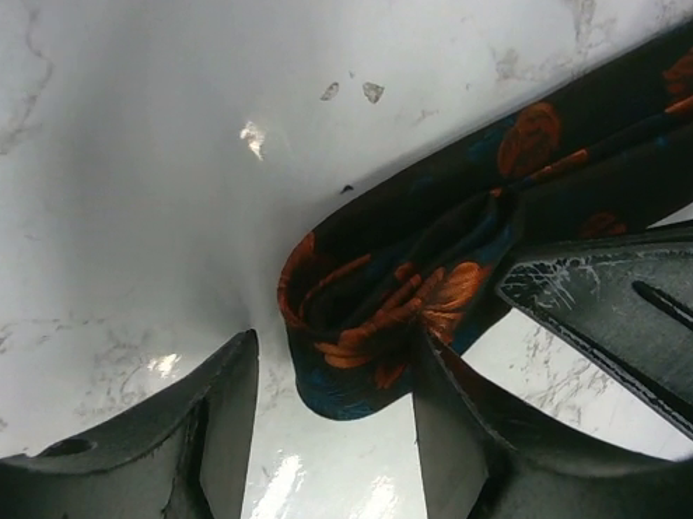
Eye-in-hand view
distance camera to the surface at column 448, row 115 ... 152mm
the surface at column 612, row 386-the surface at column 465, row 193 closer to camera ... The surface at column 465, row 193
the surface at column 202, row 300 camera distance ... 143mm
